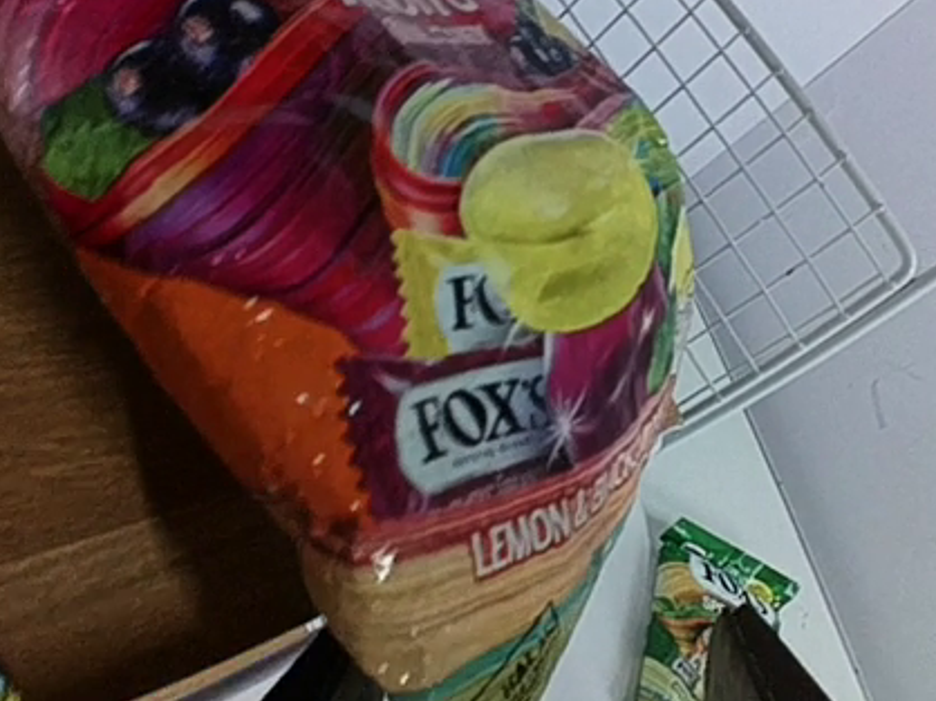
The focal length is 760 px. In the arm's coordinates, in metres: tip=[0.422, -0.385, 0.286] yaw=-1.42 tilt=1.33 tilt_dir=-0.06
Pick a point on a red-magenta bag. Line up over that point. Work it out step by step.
Red-magenta bag: pixel (370, 200)
Going straight down, the gripper lands at: (544, 647)
Error right in the image ≈ -0.048 m
Error up in the image ≈ 0.031 m
Image right, in the arm's axes = (cos(yaw), sin(yaw)) = (cos(-1.42), sin(-1.42)) = (0.150, -0.989)
Image up, in the arm's axes = (-sin(yaw), cos(yaw)) = (0.989, 0.150)
Move = error right × image right + error up × image up = -0.048 × (0.150, -0.989) + 0.031 × (0.989, 0.150) = (0.023, 0.052) m
Goal = tip + move = (0.422, -0.385) + (0.023, 0.052) = (0.445, -0.333) m
Length of the move = √(0.023² + 0.052²) = 0.057 m
Lined up before moving (within 0.02 m)? 0.057 ≥ 0.02, so no
